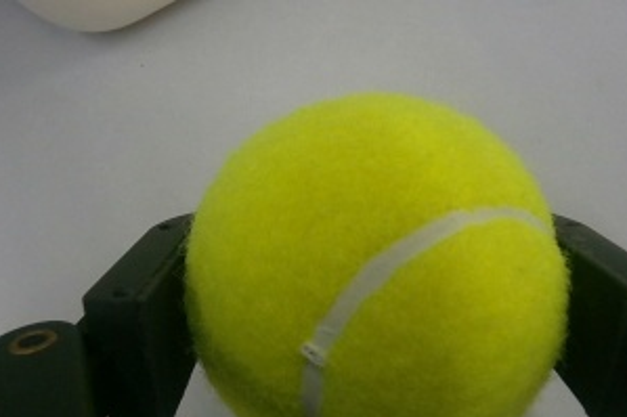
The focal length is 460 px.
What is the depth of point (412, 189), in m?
0.065
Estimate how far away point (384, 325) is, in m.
0.063
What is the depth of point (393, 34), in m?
0.161
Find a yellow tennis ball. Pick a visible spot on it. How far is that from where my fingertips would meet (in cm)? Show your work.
Where the fingertips would meet: at (366, 277), depth ≈ 11.2 cm
Yellow tennis ball: at (378, 277), depth ≈ 6.3 cm
Ahead = object depth - fingertip depth = 6.3 - 11.2 = -4.9 cm
Right of the fingertips ≈ -0.2 cm
Down from the fingertips ≈ -0.3 cm
Straight-line distance = sqrt(ahead^2 + right^2 + down^2) = sqrt((-4.9)^2 + (-0.2)^2 + (-0.3)^2) = 4.9 cm
